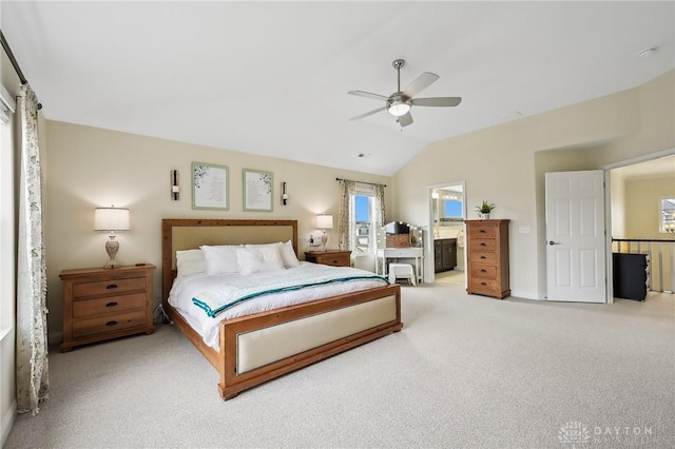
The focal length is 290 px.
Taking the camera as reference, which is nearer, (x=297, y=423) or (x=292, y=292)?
(x=297, y=423)

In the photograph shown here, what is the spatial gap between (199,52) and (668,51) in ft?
15.8

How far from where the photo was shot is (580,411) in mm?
1951

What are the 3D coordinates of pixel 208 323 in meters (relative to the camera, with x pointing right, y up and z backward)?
(-1.07, -0.82, -2.39)

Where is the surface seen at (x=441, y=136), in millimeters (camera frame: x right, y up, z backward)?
(2093, 1775, -5828)

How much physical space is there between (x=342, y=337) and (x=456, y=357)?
1.10 metres

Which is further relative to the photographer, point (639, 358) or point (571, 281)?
point (571, 281)

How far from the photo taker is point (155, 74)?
2.75 m

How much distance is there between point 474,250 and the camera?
5258 mm

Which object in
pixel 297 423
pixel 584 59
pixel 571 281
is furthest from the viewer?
pixel 571 281

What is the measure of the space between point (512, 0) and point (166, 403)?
4.28 metres

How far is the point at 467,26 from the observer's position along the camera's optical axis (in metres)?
2.77

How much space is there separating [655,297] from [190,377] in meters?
6.90

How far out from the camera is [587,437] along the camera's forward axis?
1.73 m

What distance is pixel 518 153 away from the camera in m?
4.96

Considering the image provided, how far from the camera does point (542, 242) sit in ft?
16.0

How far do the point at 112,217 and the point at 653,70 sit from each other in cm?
659

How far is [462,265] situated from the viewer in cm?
834

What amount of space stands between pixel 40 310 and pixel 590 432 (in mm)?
3768

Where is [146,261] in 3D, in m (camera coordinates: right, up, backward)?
(-2.57, -0.50, -3.88)

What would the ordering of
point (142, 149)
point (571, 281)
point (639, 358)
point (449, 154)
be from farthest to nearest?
1. point (449, 154)
2. point (571, 281)
3. point (142, 149)
4. point (639, 358)

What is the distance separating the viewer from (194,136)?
13.7 feet

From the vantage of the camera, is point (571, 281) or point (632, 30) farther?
point (571, 281)
